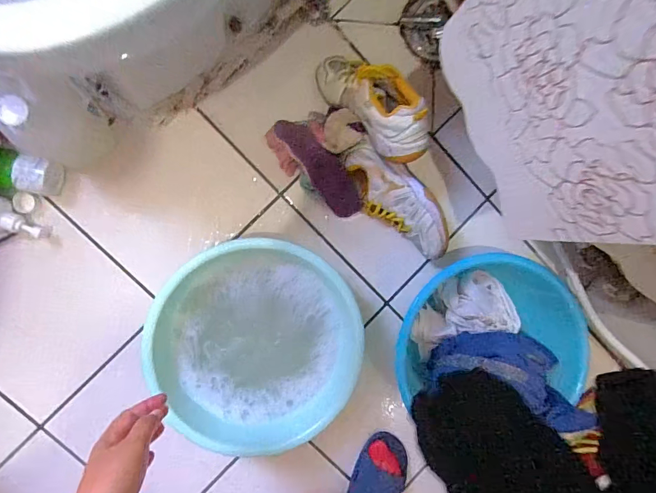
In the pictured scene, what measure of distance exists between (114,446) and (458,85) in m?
0.551

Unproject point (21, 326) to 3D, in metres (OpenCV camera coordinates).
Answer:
(-0.575, 0.150, 0.751)

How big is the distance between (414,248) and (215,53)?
21.20 inches

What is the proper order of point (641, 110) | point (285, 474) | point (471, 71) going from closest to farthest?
point (641, 110) → point (471, 71) → point (285, 474)

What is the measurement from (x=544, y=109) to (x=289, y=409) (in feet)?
2.091

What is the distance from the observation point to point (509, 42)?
0.383m

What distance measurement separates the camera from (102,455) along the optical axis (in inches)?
15.38

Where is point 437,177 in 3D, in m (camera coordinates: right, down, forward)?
(0.234, -0.148, 0.857)

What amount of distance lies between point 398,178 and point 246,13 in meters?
0.412

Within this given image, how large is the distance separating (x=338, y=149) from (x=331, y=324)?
1.047 ft

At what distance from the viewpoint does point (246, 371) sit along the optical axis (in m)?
0.750

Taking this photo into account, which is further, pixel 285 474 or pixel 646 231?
pixel 285 474

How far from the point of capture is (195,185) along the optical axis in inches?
31.71

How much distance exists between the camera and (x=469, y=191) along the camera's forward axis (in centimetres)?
82.9

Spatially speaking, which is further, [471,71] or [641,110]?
[471,71]

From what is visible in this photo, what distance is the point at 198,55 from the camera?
2.406 ft

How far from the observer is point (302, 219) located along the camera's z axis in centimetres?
79.5

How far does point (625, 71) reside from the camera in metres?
0.287

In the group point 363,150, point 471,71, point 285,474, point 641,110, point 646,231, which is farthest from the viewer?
point 285,474

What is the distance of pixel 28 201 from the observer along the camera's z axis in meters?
0.713

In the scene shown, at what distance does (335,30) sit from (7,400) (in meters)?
0.951

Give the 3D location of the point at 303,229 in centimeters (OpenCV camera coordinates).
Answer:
(-4.9, -3.4, 79.6)
